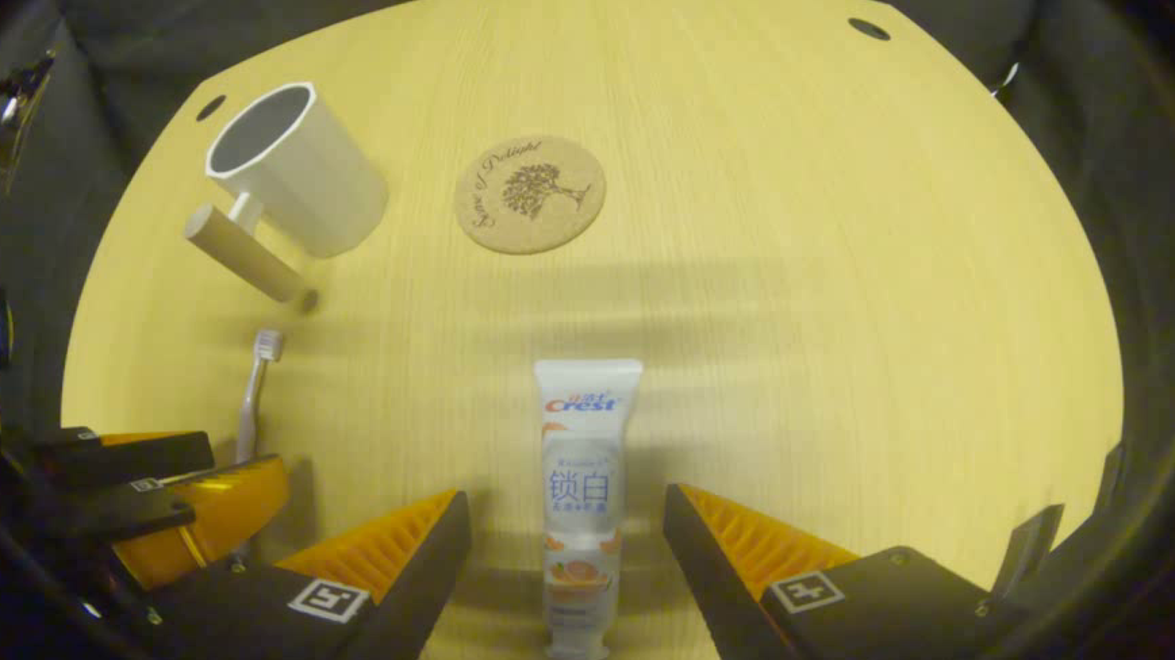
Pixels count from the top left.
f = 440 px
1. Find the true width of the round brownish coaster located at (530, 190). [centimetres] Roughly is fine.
9
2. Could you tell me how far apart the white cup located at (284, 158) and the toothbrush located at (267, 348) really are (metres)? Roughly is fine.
0.13
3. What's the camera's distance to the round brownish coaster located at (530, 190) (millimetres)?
253
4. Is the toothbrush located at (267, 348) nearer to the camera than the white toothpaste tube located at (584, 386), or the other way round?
white toothpaste tube
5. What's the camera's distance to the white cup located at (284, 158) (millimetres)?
173
